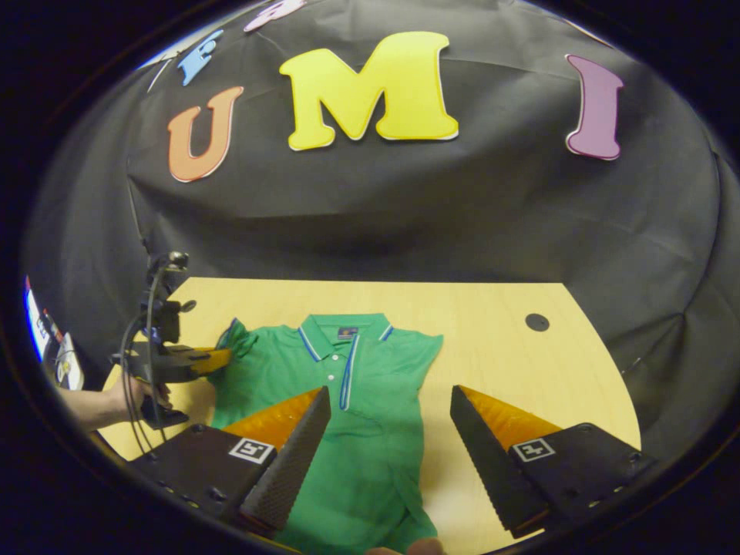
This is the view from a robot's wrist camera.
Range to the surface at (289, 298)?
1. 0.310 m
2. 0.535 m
2.
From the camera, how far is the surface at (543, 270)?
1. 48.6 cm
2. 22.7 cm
1.
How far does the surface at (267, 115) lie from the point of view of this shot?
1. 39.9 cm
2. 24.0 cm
1.
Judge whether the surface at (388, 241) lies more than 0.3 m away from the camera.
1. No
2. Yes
2.
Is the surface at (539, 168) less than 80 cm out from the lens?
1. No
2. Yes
2.
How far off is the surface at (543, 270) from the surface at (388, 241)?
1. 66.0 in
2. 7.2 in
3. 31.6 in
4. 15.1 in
4.
